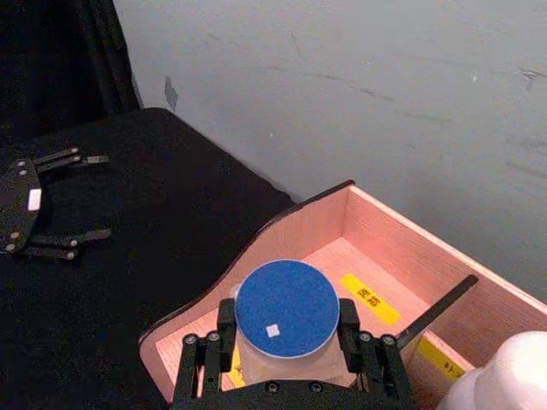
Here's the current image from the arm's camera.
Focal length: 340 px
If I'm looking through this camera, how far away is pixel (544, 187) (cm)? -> 22.6 cm
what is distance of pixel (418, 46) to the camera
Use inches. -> 9.9 in
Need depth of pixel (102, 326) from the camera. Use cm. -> 32.8 cm
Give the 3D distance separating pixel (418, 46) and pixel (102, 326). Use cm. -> 37.4 cm
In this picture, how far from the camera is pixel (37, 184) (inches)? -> 10.8 in
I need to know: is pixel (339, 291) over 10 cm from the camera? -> Yes
